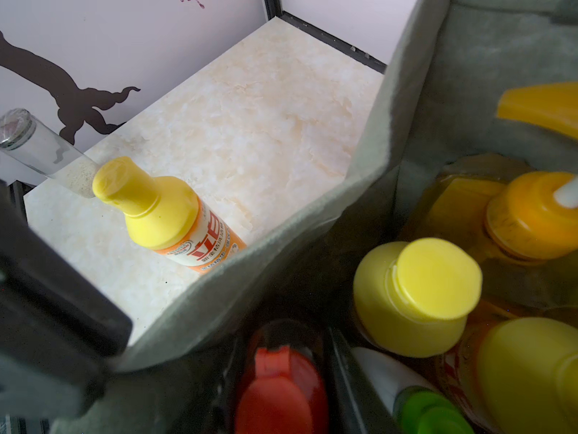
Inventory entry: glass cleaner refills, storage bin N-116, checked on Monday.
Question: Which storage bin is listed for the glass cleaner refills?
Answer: The glass cleaner refills are listed in storage bin N-116.

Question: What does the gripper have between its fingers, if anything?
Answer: A bottle with a red cap

Question: Is it more than 40 centimeters from the camera to pixel 367,44? Answer yes or no.
Answer: yes

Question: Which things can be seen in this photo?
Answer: There are several bottles with yellow, orange, red and green caps, a grey fabric bag or bin, a clear container with a metallic top, a light marbled surface, and parts of a dark gripper.

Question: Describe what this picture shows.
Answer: A dark gripper reaches into a grey fabric container of colourful capped bottles, while a yellow-capped bottle and a clear container stand on a marbled surface outside it.

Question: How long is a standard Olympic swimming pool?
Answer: A standard Olympic swimming pool is 50 metres long.

Question: Do you think pixel 475,42 or pixel 76,71 is closer to the camera?
Answer: pixel 475,42

Question: In terms of depth, which comes first from the camera: pixel 56,72 or the red-capped red bottle at 280,394?
Answer: the red-capped red bottle at 280,394

Question: closer to camera: pixel 157,114 or pixel 498,209?
Answer: pixel 498,209

